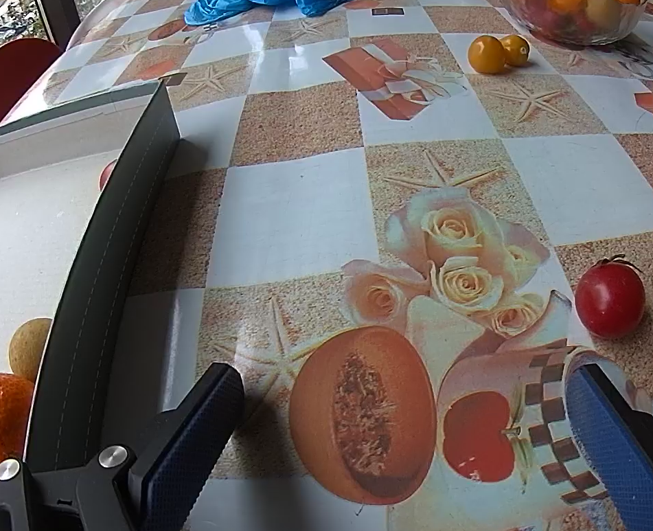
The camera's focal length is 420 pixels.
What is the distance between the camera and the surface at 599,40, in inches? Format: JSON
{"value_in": 8.7}
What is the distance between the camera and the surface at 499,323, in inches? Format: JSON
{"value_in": 4.8}
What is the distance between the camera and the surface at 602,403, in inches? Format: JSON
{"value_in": 3.1}
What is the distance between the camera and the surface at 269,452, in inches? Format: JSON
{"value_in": 4.3}
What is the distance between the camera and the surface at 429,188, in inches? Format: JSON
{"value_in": 6.3}
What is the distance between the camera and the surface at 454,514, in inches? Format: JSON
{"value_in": 3.6}
